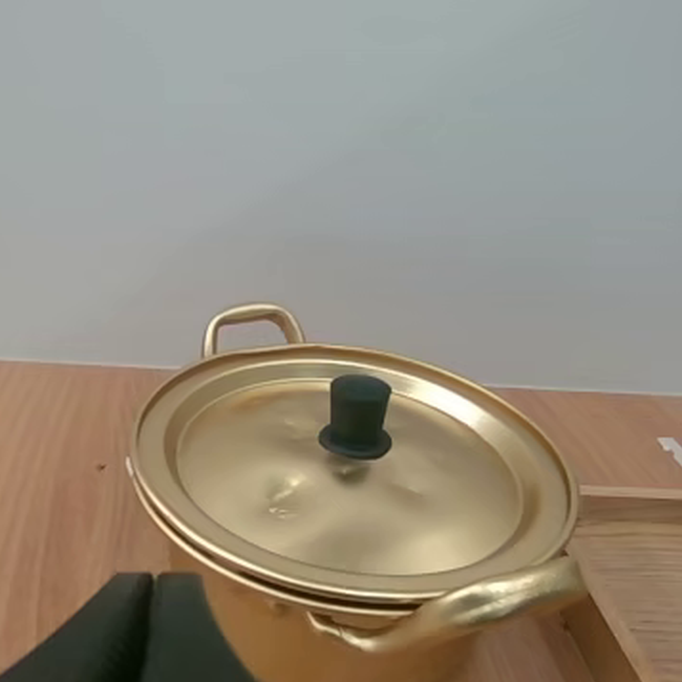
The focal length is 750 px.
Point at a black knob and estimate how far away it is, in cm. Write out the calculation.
Pixel: (358, 415)
Edge pixels: (354, 373), (354, 461)
Apparent size = 461 − 373 = 88 px
Actual size ≈ 3.3 cm
Distance from the camera = focal length × actual size / apparent size = 750 × 3.3 / 88 = 28.1 cm
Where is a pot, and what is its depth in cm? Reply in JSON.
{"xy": [350, 539], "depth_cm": 24.6}
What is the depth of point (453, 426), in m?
0.32
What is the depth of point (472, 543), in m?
0.25
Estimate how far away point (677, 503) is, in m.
0.36
